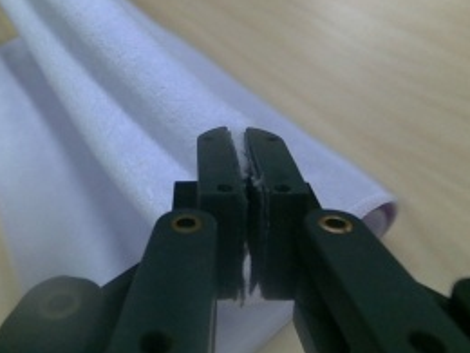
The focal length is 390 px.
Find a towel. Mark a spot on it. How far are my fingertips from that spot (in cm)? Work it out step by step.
Where the fingertips would meet: pixel (232, 167), depth ≈ 11.2 cm
Towel: pixel (82, 190), depth ≈ 26.4 cm
Ahead = object depth − fingertip depth = 26.4 − 11.2 = 15.2 cm
Right of the fingertips ≈ -8.9 cm
Down from the fingertips ≈ 2.7 cm
Distance = √(ahead² + right² + down²) = √(15.2² + (-8.9)² + 2.7²) = 17.8 cm
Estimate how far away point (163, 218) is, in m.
0.073
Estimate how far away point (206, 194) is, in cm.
7.9
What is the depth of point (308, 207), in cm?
7.9
